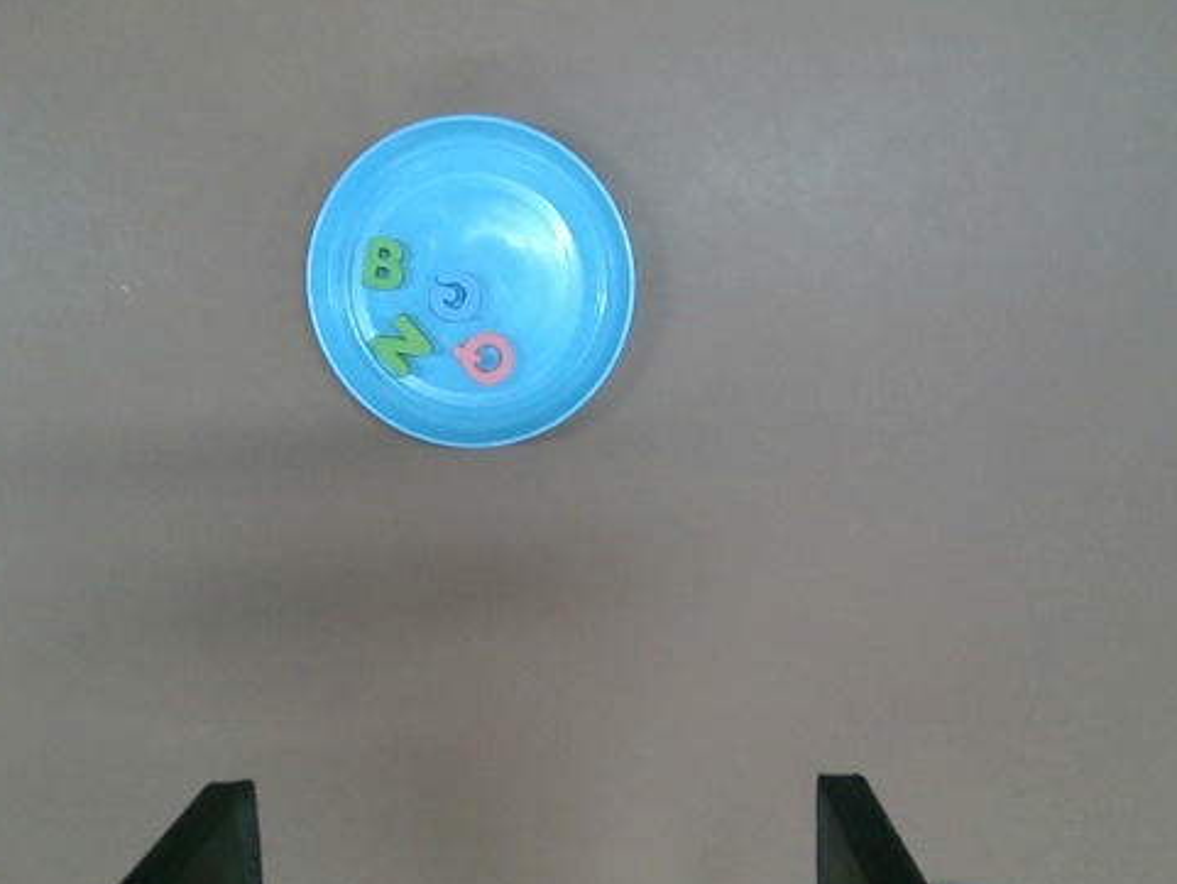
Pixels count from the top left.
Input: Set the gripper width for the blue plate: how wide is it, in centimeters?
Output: Close to 19.9 centimeters.
